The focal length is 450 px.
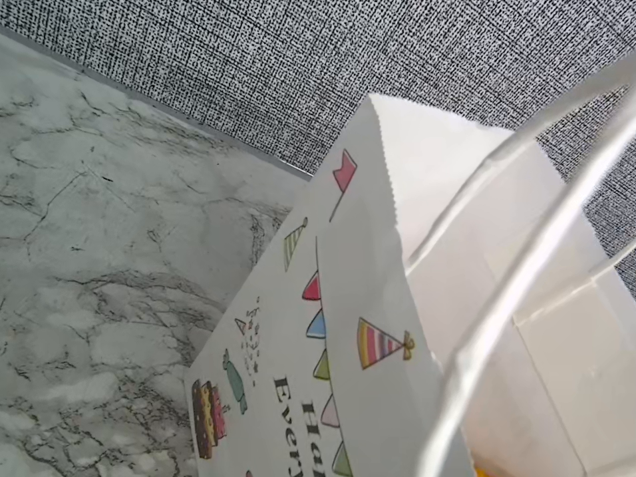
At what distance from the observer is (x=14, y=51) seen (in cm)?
43.7

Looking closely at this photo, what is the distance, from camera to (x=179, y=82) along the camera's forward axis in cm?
50.9

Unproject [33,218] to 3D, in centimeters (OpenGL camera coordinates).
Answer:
(-21.0, 1.3, -36.1)

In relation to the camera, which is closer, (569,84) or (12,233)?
(12,233)

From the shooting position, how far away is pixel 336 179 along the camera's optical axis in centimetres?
17.8

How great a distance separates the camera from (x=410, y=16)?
0.440 meters

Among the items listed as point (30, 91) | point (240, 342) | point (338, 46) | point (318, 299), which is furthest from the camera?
point (338, 46)

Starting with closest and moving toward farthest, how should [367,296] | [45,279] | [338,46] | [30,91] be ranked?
[367,296]
[45,279]
[30,91]
[338,46]

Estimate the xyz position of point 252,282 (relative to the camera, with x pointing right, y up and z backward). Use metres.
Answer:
(-0.033, -0.023, -0.245)

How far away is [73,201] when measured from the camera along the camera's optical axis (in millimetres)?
385

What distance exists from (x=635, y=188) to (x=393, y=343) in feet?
2.008

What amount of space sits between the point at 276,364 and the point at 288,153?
1.254 ft

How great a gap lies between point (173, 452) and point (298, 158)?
0.344 metres

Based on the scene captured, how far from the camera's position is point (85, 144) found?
0.420m

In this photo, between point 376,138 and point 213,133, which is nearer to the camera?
point 376,138

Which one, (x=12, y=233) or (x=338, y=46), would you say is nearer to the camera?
(x=12, y=233)

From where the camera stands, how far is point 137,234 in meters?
0.395

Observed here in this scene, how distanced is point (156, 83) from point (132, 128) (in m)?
0.079

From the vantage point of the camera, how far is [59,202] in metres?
0.378

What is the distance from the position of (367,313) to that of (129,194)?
0.327 meters

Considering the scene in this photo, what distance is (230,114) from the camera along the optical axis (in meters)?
0.528

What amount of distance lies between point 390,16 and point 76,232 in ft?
1.107

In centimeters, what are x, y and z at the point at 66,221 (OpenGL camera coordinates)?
(-19.3, 1.2, -37.2)
